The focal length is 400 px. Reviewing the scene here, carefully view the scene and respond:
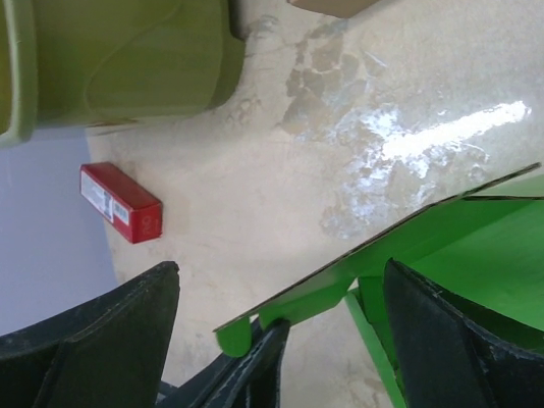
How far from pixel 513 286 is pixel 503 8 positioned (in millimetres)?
134

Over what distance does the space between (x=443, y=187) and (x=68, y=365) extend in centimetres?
20.2

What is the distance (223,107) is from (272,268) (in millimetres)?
152

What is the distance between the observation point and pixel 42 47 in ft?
0.75

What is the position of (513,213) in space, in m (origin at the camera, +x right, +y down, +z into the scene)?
(0.119, 0.005, 0.192)

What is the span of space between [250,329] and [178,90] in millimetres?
199

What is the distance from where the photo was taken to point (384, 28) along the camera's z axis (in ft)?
0.77

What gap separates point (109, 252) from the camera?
0.71 m

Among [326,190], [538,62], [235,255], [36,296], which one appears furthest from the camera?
[36,296]

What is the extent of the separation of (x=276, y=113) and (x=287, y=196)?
2.56 inches

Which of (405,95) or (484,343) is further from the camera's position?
(405,95)

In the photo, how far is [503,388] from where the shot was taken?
65 mm

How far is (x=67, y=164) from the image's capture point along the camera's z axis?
2.272 ft

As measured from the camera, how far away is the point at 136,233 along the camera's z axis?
19.06 inches

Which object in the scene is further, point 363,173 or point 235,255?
point 235,255

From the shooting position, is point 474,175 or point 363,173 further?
point 363,173

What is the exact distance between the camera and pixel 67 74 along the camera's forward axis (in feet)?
0.81

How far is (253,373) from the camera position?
19.8cm

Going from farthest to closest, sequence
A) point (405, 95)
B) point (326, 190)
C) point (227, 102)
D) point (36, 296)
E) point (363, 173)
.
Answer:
1. point (36, 296)
2. point (227, 102)
3. point (326, 190)
4. point (363, 173)
5. point (405, 95)

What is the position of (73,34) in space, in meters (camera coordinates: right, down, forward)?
(-0.115, -0.098, 0.238)

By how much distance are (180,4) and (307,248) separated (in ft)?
0.65

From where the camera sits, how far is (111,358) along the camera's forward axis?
90mm

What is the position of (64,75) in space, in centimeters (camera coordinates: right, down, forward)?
(-12.4, -7.7, 24.6)
